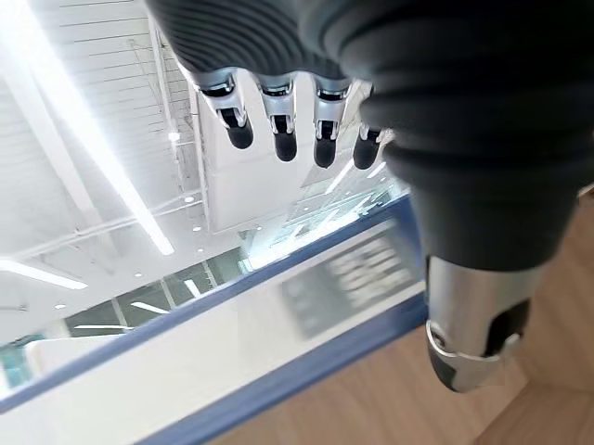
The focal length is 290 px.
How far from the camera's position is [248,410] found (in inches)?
6.99

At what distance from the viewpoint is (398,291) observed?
8.05 inches

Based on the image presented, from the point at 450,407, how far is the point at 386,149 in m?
0.61

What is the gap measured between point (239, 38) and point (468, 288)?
0.08m

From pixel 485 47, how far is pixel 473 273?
0.139ft

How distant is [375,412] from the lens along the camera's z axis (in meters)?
0.49

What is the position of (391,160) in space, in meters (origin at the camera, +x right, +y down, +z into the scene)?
(0.019, -0.017, 0.063)

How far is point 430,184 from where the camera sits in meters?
0.06

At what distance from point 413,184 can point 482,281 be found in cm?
2.6

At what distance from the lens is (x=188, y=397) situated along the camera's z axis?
0.601 ft

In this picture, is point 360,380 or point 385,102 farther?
point 360,380

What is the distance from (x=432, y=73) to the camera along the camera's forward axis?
4.7 cm

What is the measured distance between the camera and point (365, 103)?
6.2 cm

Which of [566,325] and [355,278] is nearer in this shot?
[355,278]

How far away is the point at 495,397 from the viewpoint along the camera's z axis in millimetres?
548

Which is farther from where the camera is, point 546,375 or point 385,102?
point 546,375

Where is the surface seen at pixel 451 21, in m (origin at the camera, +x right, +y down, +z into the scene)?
(0.021, -0.030, 0.041)
